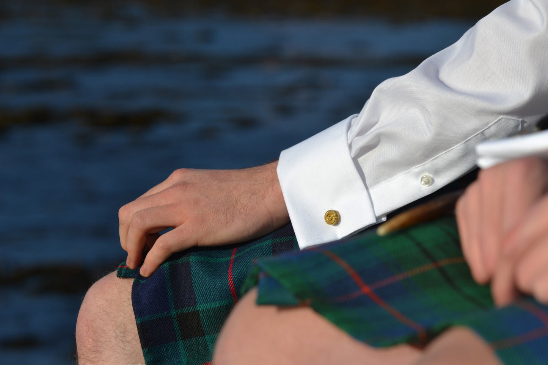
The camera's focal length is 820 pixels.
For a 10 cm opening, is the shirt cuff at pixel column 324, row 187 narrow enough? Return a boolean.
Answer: true
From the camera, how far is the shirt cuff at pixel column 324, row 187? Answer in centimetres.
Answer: about 66.9 cm
